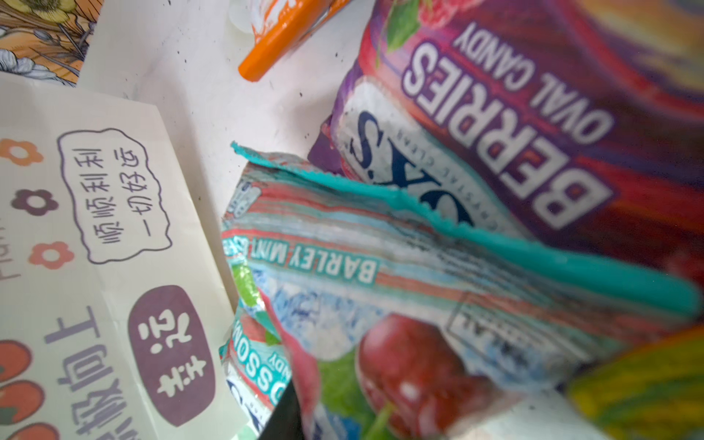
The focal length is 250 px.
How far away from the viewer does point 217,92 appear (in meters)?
0.17

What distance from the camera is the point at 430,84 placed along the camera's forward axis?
0.204 ft

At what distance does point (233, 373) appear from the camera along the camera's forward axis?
0.12 meters

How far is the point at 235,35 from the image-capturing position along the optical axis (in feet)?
0.51

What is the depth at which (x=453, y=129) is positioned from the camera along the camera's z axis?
2.36 inches

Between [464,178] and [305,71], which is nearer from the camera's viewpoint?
[464,178]

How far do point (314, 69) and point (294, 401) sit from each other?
5.17 inches

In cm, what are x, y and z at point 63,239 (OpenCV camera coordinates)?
(-13.9, 0.3, 12.2)

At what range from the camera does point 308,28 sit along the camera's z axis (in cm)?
9.9

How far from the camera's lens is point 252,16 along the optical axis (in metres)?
0.10

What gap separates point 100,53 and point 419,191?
0.42 metres

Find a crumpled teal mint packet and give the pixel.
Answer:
[380,274]

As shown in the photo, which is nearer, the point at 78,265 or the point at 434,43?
the point at 434,43

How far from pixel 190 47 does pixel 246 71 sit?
0.413ft

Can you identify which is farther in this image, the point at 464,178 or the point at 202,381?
the point at 202,381

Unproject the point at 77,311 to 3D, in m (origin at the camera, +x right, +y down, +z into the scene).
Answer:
(-0.128, 0.035, 0.118)

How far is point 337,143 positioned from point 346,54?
0.04 metres

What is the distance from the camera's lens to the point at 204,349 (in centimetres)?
15.0
